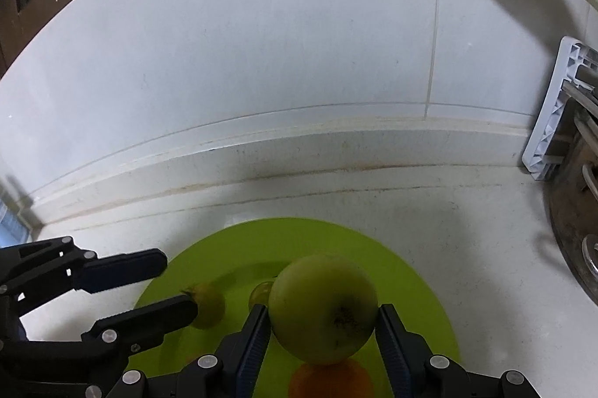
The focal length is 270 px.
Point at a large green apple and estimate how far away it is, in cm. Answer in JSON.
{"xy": [324, 308], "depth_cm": 9.8}
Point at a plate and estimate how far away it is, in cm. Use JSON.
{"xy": [424, 313], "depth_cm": 14.6}
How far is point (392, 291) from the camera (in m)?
0.160
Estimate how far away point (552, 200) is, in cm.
19.2
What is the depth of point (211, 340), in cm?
15.9
